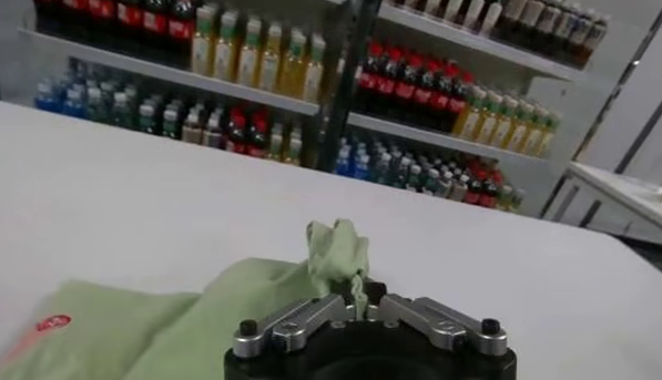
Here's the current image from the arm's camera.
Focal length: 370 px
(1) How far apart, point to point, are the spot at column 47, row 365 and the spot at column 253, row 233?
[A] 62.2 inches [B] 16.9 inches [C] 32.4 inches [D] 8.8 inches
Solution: D
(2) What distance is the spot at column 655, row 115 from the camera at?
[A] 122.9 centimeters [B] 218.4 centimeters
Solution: B
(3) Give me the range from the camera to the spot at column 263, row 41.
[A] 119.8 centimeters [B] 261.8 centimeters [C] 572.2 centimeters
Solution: A
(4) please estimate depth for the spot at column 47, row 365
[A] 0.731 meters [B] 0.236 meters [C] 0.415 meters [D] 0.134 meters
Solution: B
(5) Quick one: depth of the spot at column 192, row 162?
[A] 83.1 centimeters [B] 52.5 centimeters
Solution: B
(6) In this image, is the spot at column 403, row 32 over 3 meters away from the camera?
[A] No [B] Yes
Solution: A
